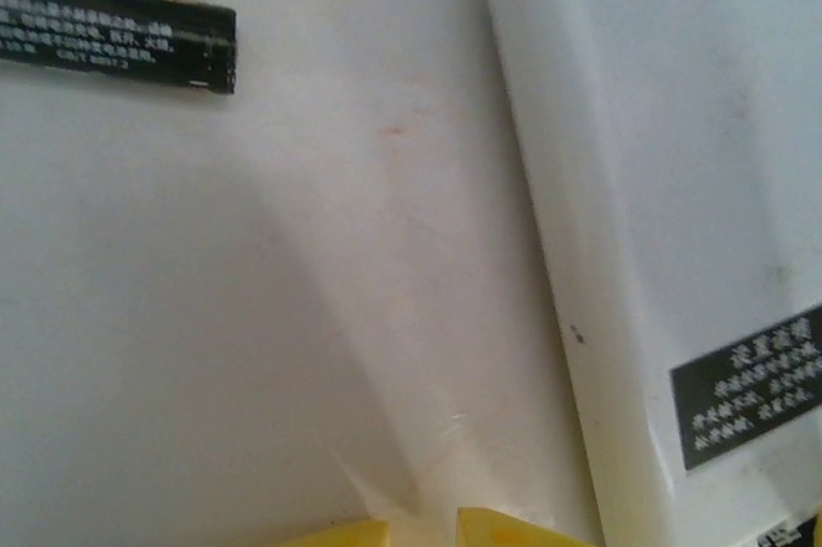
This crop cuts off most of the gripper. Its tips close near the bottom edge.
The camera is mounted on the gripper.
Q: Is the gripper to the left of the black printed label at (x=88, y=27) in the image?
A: no
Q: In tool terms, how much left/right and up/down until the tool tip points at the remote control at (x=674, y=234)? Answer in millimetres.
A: right: 35 millimetres / up: 48 millimetres
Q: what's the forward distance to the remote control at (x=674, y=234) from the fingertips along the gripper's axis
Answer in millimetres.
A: 9 millimetres
